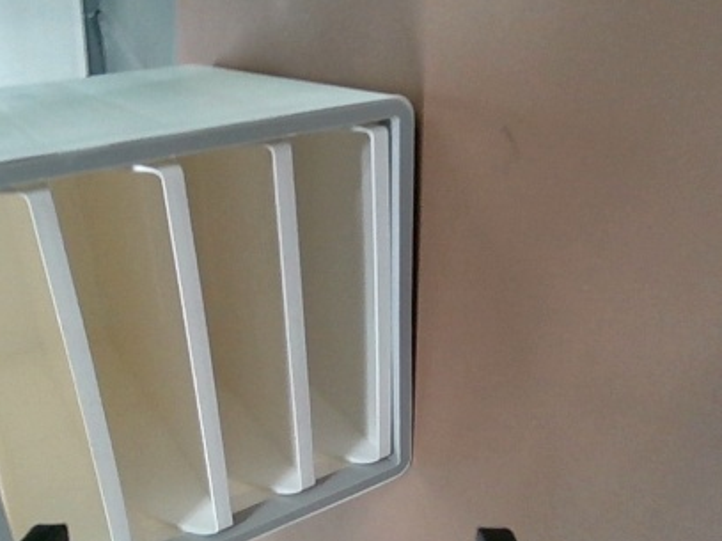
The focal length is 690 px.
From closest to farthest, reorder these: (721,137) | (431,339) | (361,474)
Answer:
(721,137)
(431,339)
(361,474)

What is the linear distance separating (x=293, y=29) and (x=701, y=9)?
337 millimetres

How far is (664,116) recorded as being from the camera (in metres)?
0.290

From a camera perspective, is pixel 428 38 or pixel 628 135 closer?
pixel 628 135

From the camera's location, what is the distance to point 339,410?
54.2 centimetres

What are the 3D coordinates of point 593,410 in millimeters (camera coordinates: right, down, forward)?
(118, 72, 356)

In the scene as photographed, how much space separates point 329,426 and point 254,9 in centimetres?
35.6

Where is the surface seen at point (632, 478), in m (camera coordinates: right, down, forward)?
(0.133, 0.103, 0.342)

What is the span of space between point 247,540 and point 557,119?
335 mm

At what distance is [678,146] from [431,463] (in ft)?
0.971

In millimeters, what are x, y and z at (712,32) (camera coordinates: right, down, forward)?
(130, -88, 268)

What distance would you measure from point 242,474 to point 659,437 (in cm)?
29.6

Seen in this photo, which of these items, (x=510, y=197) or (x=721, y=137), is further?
(x=510, y=197)

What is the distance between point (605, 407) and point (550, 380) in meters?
0.037

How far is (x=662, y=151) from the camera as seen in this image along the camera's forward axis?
0.294 meters

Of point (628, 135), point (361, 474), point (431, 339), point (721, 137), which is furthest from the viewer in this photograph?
point (361, 474)

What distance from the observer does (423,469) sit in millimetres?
515

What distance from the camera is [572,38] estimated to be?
0.322 m

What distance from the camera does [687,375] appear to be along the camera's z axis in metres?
0.304

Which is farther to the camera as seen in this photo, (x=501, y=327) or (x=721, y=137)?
(x=501, y=327)

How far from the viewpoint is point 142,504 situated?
0.446 meters

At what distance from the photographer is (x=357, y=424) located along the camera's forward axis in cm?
53.1

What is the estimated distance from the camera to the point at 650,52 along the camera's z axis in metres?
0.290
